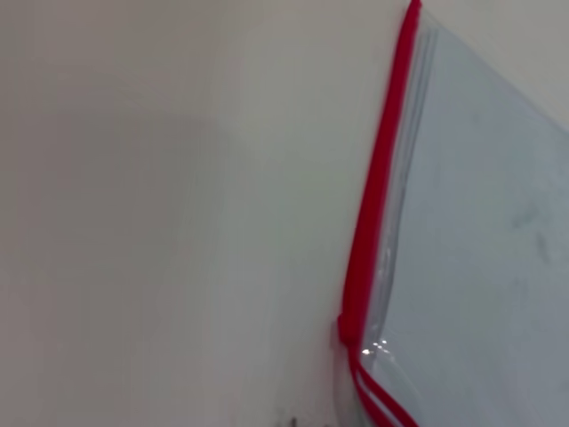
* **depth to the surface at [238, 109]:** 230 millimeters.
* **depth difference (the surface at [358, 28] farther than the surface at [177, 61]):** 81 millimeters.
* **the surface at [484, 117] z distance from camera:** 334 millimeters.
